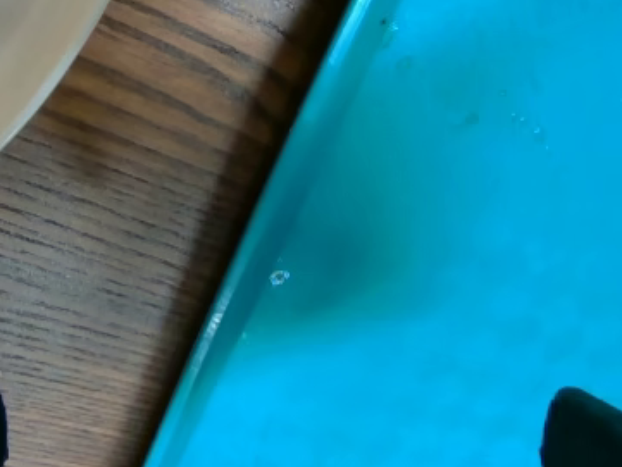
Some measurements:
> The spot at pixel <49, 442> vs the spot at pixel <448, 57>, which is nearer the lens?
Closer: the spot at pixel <448, 57>
> Where along the depth axis is the spot at pixel <7, 157>, counting from the camera? I need it in centimetres.
11.5 centimeters or so.
> Tell me how far into the scene the spot at pixel <131, 376> sits, measured from the camera. I need it in centimetres.
15.1 centimeters, roughly.
> Roughly how much farther back than the spot at pixel <112, 109> is the spot at pixel <105, 419>? I need it in centimetres.
4.2 centimeters behind.
